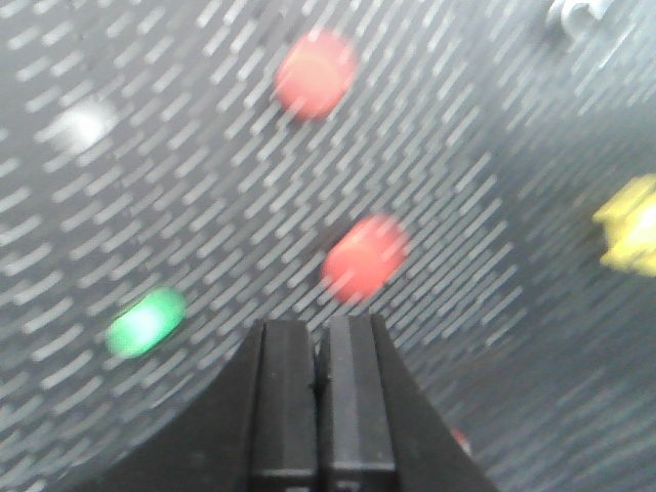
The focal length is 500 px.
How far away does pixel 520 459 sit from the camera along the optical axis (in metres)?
0.35

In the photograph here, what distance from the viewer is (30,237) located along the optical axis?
26.2 cm

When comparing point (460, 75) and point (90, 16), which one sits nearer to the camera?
point (90, 16)

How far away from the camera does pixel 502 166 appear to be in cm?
33.0

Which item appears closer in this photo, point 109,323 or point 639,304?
point 109,323

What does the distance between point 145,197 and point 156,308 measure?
0.06m

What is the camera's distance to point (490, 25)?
320 millimetres

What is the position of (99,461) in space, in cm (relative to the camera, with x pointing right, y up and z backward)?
(-12.1, -13.3, -28.2)

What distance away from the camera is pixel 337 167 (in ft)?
0.99

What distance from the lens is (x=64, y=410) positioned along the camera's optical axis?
27.5 cm

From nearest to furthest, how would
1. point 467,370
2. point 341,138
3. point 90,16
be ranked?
point 90,16
point 341,138
point 467,370

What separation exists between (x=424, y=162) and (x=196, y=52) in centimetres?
15.0

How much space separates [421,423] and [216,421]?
3.1cm

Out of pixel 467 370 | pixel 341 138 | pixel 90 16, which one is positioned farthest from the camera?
pixel 467 370

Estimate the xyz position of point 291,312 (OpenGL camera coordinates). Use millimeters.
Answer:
(-16, -54, -302)

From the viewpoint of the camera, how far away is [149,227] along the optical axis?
0.28m

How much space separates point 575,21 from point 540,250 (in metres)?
0.15

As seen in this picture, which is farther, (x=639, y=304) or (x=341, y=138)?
(x=639, y=304)

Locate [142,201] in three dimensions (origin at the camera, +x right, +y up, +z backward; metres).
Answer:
(-0.095, 0.011, -0.275)

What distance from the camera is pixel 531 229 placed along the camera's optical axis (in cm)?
33.9

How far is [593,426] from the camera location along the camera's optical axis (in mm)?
364

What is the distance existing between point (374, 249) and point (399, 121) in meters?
0.08

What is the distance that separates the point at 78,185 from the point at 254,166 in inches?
3.67
